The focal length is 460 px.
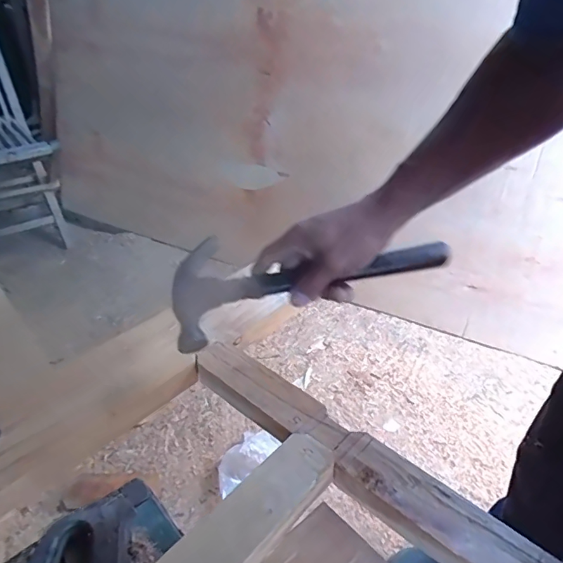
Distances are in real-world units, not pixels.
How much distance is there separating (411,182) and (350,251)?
0.274 feet

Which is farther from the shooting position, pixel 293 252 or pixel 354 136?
pixel 354 136

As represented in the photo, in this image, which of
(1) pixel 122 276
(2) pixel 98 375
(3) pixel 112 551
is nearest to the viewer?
(3) pixel 112 551

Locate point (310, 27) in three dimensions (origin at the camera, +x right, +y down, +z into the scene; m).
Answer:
(0.081, -0.696, 1.256)

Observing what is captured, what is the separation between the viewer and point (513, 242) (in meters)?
1.156

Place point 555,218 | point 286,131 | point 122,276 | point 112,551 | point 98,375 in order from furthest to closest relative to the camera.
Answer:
1. point 122,276
2. point 286,131
3. point 555,218
4. point 98,375
5. point 112,551

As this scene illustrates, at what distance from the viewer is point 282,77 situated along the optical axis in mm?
1335

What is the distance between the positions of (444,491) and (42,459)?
37.2cm

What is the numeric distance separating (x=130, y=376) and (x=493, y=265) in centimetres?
98.2

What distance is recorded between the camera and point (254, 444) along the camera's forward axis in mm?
946

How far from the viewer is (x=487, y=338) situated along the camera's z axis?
4.194 feet

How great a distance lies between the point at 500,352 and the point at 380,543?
0.643 meters

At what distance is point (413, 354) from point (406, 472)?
2.947 feet

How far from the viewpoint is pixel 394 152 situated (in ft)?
4.033

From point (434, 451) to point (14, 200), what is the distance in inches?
78.46

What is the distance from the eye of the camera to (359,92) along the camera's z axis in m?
1.181

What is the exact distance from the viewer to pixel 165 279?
1641 mm

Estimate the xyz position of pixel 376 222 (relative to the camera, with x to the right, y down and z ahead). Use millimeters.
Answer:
(87, -54, 416)

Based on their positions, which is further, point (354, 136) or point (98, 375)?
point (354, 136)

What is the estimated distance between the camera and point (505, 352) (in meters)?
1.265

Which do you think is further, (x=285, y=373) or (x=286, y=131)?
(x=286, y=131)

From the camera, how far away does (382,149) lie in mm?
1230

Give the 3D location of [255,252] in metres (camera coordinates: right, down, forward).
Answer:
(-0.084, -0.094, 1.495)
